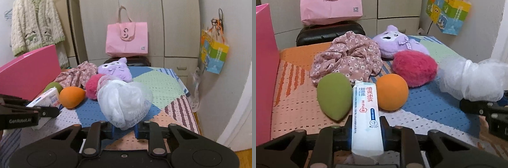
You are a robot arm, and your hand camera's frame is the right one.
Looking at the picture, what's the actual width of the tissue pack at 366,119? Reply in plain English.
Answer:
I'd say 21 mm.
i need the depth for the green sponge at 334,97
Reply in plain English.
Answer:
Roughly 167 mm from the viewpoint.
